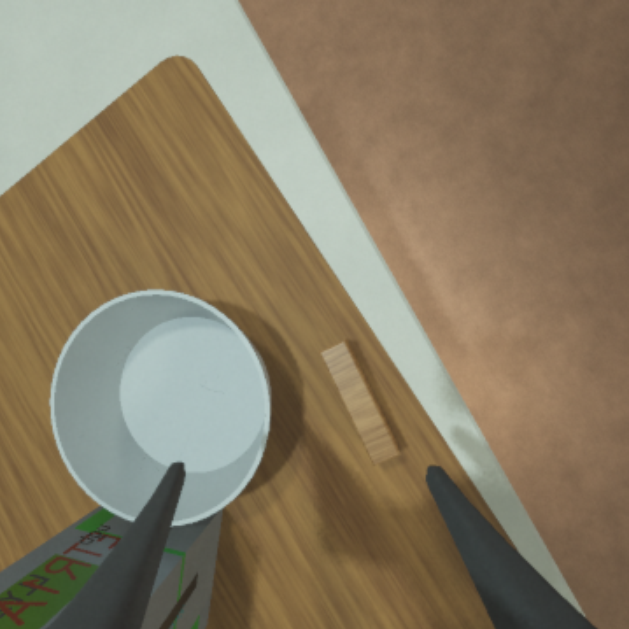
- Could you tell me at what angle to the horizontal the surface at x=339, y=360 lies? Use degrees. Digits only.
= 0
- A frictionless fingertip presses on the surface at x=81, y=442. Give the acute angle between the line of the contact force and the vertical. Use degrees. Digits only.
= 79
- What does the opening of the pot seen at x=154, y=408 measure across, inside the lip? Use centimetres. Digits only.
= 9.8
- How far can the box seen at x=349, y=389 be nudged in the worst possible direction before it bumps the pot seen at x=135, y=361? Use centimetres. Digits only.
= 2.6
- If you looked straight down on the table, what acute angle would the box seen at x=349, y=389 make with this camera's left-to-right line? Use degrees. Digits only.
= 64
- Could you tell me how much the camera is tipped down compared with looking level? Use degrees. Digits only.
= 84
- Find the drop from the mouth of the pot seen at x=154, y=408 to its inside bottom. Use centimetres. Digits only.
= 4.1
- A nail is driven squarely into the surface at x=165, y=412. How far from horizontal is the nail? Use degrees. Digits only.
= 90
